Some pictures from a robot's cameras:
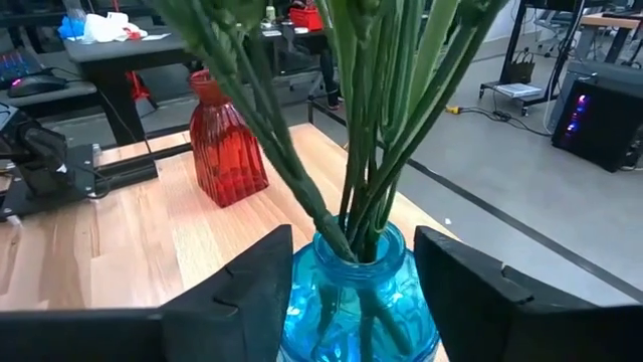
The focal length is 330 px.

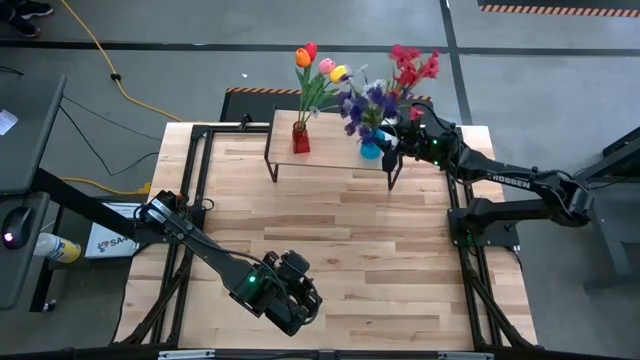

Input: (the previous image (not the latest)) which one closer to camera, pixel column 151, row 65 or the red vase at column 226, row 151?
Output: red vase at column 226, row 151
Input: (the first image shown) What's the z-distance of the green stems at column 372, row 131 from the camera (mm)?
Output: 81
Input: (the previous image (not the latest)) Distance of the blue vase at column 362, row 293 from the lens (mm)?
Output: 100
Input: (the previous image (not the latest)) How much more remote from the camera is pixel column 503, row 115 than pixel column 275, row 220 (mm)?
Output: 2730
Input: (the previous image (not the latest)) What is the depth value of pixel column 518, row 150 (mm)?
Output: 2507
